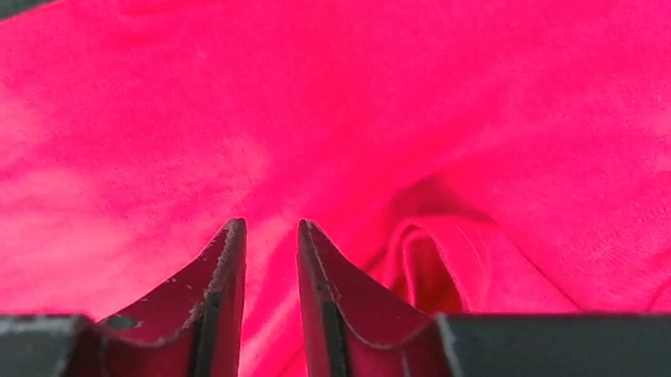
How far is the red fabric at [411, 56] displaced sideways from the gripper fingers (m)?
I'd say 0.047 meters to the right.

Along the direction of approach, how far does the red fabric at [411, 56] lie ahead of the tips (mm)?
The red fabric at [411, 56]: 51 millimeters.

